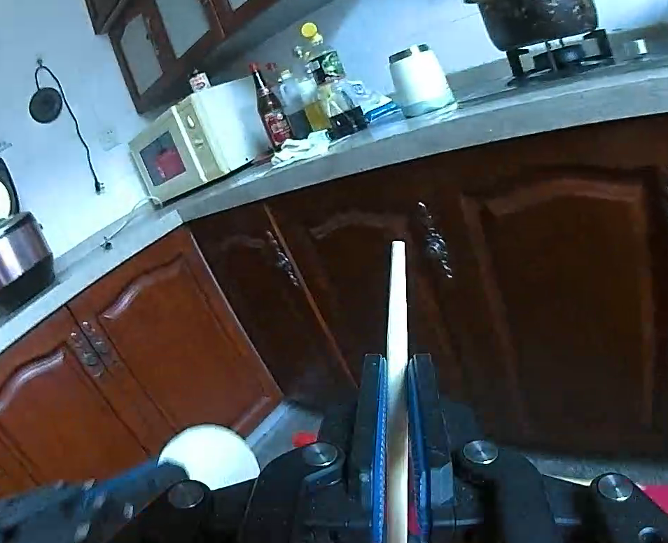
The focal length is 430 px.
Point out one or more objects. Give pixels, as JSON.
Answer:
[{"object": "pale chopstick", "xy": [395, 309]}]

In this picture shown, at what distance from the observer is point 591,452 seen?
753mm

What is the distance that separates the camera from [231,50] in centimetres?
129.0

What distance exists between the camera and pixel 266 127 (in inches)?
46.61

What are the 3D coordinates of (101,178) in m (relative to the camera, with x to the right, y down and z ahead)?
(-0.920, -0.352, 1.494)

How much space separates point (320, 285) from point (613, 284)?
61.5 centimetres

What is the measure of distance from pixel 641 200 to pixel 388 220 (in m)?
0.425

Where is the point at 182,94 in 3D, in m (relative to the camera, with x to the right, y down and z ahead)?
(-0.608, -0.675, 1.515)

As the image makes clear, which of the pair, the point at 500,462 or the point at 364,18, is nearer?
the point at 500,462

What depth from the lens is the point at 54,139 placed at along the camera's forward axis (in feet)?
4.416

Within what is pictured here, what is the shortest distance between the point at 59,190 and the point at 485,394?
155.5 cm

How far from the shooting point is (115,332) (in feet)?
3.408

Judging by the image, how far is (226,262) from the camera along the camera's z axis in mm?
1161

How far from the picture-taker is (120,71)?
1.524 m

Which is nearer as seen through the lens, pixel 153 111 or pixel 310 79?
pixel 310 79

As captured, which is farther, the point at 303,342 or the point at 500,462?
the point at 303,342

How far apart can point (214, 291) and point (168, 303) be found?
6.00 inches

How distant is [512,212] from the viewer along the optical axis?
60.1cm
